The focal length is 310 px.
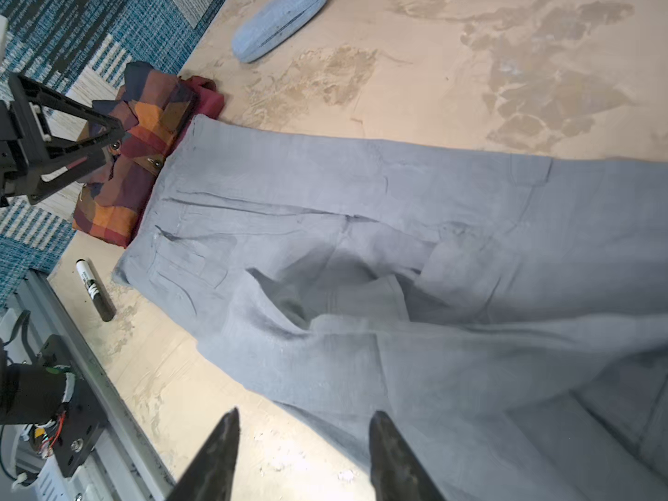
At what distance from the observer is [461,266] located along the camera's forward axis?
22.8cm

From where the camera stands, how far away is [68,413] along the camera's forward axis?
349mm

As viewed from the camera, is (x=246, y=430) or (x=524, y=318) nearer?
(x=524, y=318)

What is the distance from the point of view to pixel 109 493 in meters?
0.300

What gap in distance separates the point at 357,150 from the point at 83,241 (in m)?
0.497

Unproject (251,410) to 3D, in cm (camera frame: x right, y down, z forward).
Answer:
(-7.5, 13.5, 27.4)

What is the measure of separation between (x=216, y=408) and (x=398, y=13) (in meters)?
0.463

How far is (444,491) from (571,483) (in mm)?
63

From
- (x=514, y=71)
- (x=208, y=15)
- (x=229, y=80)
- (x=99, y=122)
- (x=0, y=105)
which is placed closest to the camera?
(x=0, y=105)

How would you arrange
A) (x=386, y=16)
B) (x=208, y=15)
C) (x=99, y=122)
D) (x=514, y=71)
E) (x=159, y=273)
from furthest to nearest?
(x=208, y=15) → (x=386, y=16) → (x=159, y=273) → (x=514, y=71) → (x=99, y=122)

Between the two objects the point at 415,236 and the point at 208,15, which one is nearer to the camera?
the point at 415,236

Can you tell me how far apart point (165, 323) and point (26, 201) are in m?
0.430

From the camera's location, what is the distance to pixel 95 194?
1.454ft

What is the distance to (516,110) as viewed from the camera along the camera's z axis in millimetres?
285

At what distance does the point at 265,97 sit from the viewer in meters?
0.439

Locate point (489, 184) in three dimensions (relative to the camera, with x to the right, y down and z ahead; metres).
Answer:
(0.118, -0.047, 0.254)

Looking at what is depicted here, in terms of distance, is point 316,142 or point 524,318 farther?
point 316,142

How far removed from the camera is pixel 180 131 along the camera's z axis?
0.449 m

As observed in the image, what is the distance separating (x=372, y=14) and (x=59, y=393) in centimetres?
59.2

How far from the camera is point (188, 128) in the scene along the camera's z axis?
438 millimetres

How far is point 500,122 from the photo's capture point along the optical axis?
287 mm

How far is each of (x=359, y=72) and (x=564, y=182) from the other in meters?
0.248

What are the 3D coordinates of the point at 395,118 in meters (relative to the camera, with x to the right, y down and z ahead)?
(0.061, -0.128, 0.333)
